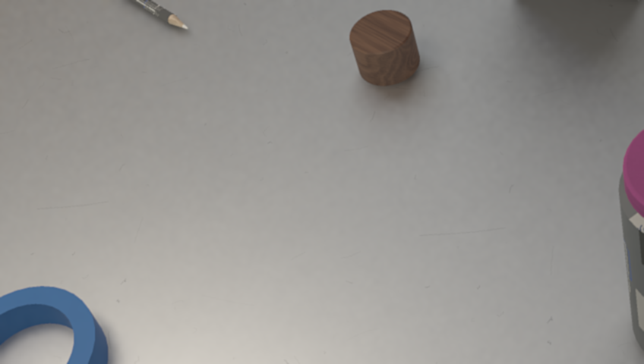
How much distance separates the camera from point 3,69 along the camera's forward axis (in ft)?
3.478

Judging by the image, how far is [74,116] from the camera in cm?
100.1

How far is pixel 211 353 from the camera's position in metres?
0.820

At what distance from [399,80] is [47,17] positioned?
34.0 cm

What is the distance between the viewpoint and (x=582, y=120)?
34.34 inches

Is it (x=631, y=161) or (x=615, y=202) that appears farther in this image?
(x=615, y=202)

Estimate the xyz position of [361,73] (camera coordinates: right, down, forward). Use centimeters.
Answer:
(2.9, -8.1, 94.6)

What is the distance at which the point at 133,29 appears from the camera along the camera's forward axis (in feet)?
3.454

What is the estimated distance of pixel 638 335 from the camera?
2.412ft

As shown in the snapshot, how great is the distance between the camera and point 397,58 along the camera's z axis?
920 millimetres

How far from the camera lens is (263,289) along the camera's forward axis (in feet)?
2.769

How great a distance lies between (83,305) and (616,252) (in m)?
0.348

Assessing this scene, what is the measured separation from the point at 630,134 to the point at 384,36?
0.628ft

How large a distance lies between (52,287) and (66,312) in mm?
26

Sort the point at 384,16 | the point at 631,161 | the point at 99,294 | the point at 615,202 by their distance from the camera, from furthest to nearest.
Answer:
the point at 384,16
the point at 99,294
the point at 615,202
the point at 631,161

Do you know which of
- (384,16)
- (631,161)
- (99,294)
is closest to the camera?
(631,161)

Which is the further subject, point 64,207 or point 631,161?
point 64,207

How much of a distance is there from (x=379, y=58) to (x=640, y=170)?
1.016 ft

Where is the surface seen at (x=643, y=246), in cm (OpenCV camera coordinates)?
(16.5, 3.3, 65.2)

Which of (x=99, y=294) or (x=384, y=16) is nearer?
(x=99, y=294)

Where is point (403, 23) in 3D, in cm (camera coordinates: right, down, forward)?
(6.0, -11.6, 92.6)

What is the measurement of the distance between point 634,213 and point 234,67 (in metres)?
0.427

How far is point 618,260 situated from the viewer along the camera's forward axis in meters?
0.791
